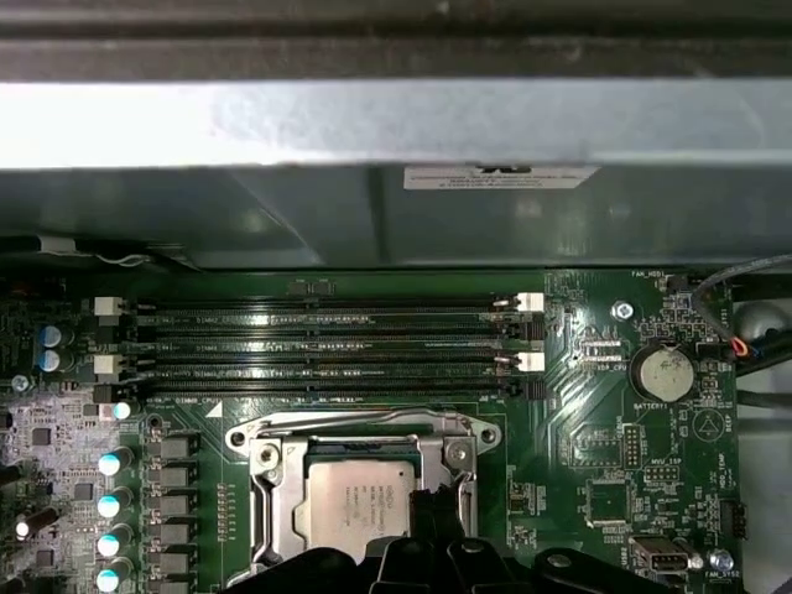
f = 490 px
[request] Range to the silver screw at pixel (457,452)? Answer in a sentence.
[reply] Its depth is about 0.179 m.
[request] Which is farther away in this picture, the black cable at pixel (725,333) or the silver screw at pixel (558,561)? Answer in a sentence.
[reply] My answer is the black cable.
